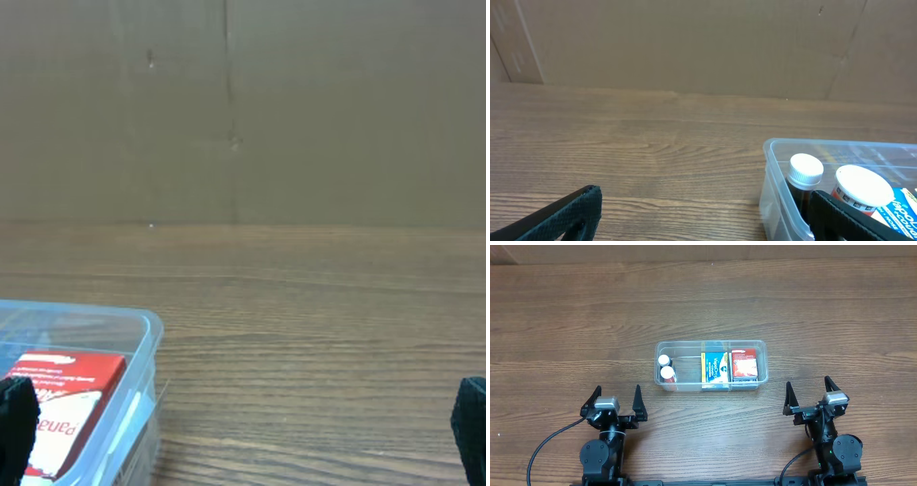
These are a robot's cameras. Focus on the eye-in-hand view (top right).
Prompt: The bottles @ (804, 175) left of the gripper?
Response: no

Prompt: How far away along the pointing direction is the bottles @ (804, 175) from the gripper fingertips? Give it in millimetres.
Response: 81mm

